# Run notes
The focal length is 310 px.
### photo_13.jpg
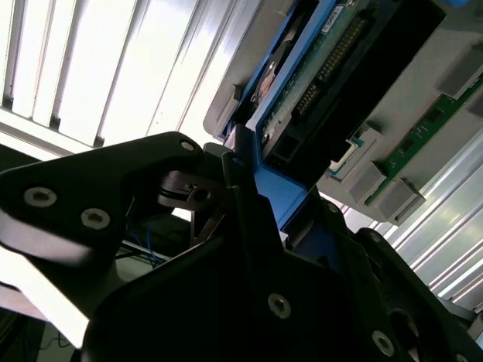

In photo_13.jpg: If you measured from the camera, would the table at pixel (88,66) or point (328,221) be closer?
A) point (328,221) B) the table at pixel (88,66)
A)
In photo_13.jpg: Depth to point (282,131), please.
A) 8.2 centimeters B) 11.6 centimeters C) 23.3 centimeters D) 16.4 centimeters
B)
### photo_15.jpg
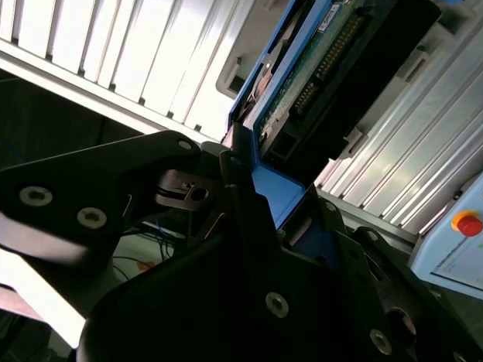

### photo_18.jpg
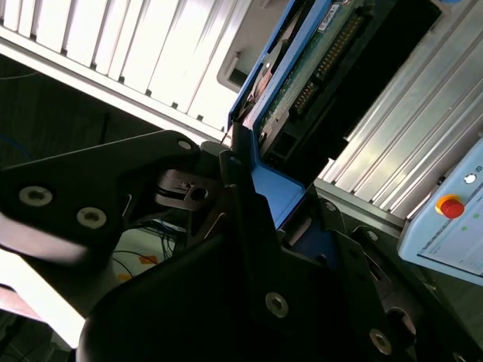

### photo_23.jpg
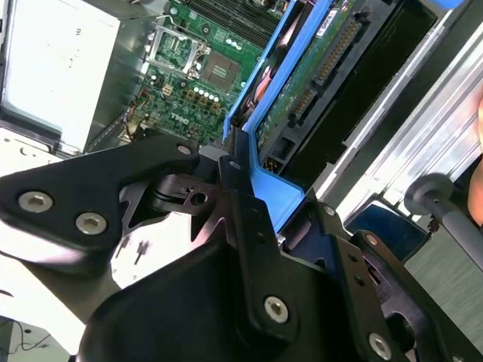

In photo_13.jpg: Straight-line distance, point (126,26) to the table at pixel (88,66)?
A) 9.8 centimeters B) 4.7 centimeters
B)
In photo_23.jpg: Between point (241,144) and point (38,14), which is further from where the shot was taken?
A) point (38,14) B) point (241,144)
A)
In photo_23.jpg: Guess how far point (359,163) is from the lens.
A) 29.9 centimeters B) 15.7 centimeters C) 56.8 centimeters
A)
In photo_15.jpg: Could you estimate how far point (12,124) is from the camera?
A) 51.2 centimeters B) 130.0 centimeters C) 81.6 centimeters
B)
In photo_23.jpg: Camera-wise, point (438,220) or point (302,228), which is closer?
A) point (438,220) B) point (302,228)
B)
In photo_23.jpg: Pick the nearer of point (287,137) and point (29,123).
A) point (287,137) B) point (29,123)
A)
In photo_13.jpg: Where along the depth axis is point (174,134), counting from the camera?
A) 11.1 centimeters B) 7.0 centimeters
A)
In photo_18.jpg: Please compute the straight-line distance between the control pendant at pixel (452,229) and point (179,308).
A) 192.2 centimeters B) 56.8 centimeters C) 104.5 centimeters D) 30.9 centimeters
B)
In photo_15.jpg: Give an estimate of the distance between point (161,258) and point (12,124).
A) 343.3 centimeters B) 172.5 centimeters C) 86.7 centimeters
C)
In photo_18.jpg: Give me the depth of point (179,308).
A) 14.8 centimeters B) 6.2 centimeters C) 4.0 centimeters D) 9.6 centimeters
B)
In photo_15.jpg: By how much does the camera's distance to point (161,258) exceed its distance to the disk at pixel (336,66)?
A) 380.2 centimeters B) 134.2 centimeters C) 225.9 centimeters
B)
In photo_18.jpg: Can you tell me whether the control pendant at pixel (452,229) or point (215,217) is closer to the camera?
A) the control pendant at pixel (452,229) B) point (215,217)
B)
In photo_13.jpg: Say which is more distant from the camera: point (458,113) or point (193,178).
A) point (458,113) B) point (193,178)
A)
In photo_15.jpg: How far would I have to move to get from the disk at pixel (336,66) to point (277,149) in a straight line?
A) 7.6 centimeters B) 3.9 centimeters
B)
